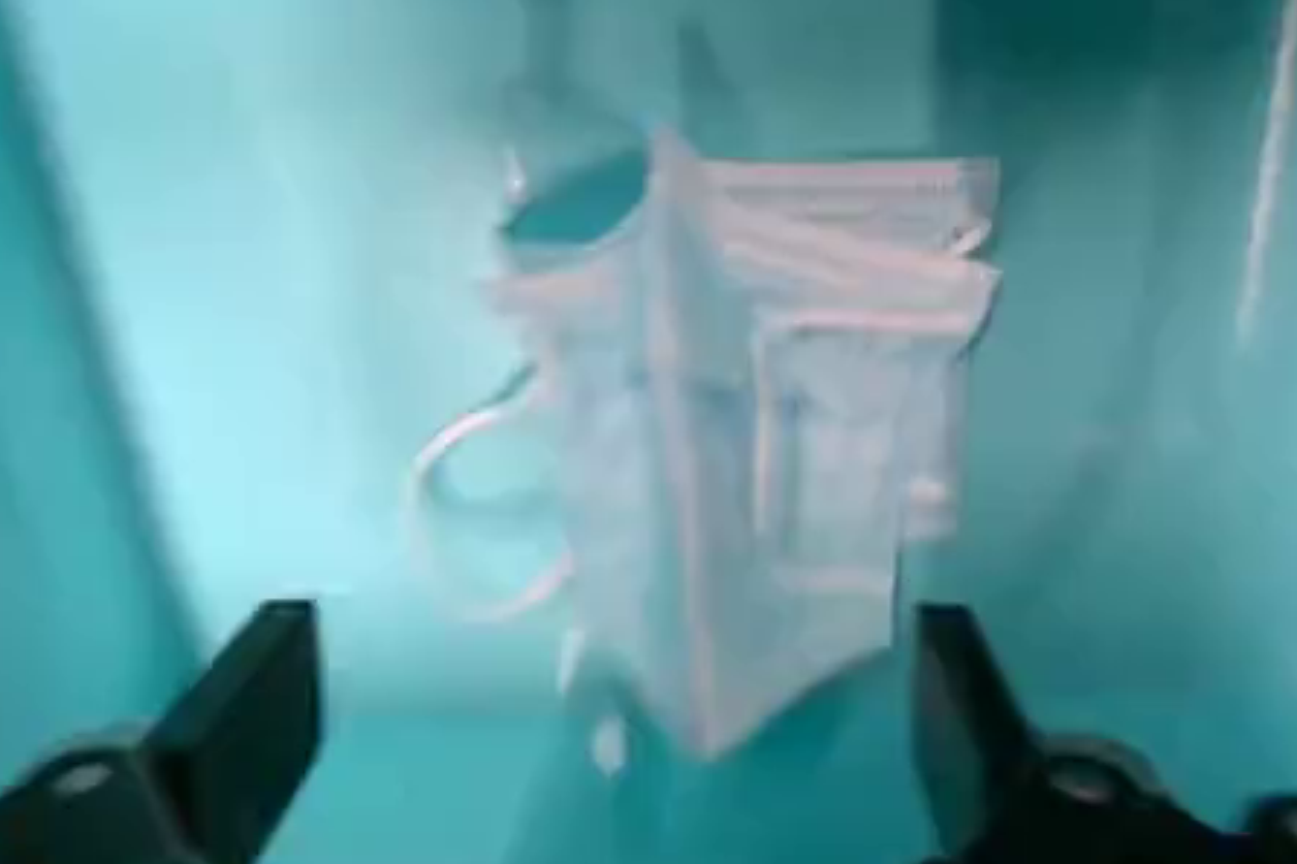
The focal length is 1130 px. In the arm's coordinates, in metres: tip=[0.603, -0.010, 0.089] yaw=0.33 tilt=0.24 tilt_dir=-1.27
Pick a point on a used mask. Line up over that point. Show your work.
Used mask: at (722, 423)
Spot straight below the gripper: (650, 380)
Gap right in the image ≈ 0.015 m
Gap up in the image ≈ -0.011 m
Image right, in the arm's axes = (cos(yaw), sin(yaw)) = (cos(0.33), sin(0.33)) = (0.946, 0.324)
Image up, in the arm's axes = (-sin(yaw), cos(yaw)) = (-0.324, 0.946)
Move = gap right * image right + gap up * image up = 0.015 * (0.946, 0.324) + (-0.011) * (-0.324, 0.946) = (0.018, -0.006) m
New position = tip + move = (0.603, -0.010) + (0.018, -0.006) = (0.621, -0.016) m
Length of the move = sqrt(0.018^2 + (-0.006)^2) = 0.019 m
Lined up to begin with (within 0.02 m)? 0.019 < 0.02, so yes
